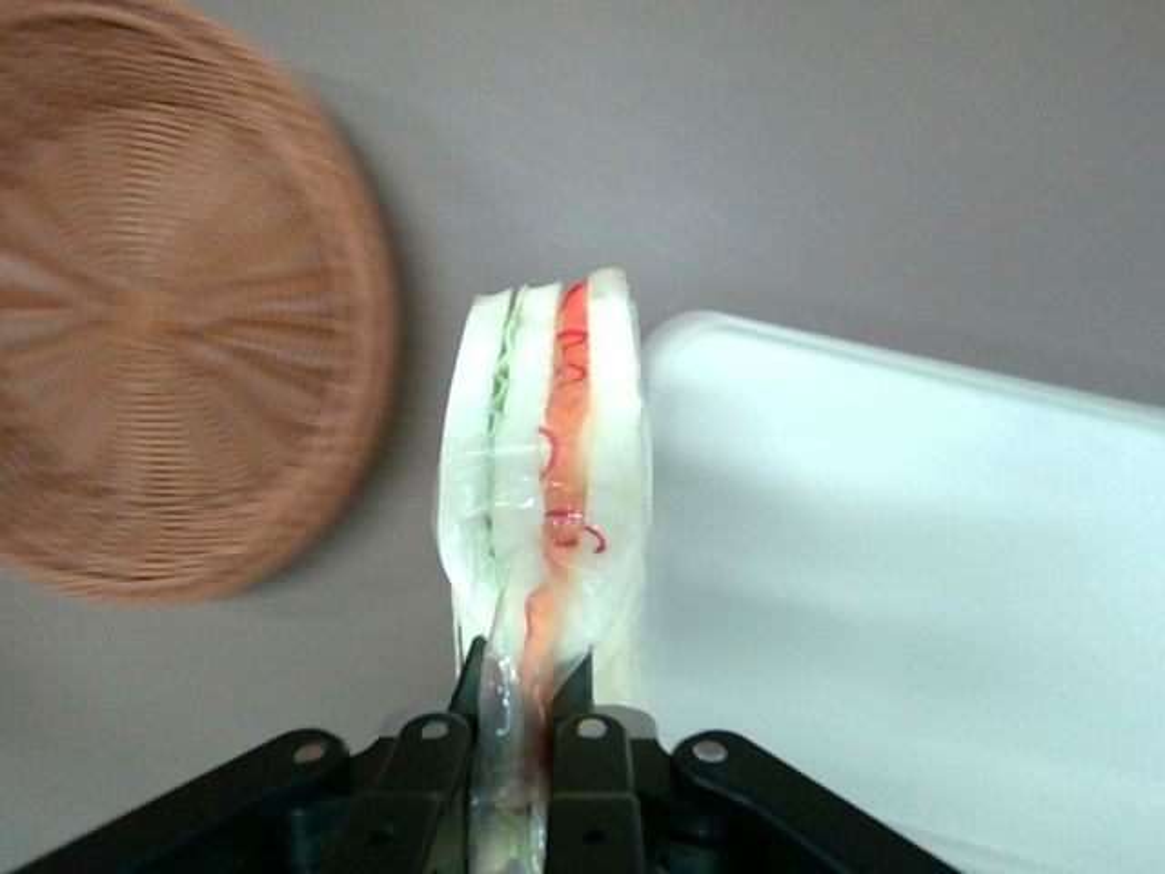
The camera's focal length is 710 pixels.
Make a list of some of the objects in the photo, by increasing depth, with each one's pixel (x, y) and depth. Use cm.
- white plastic tray: [934, 592]; 36.3 cm
- brown wicker basket: [199, 312]; 37.4 cm

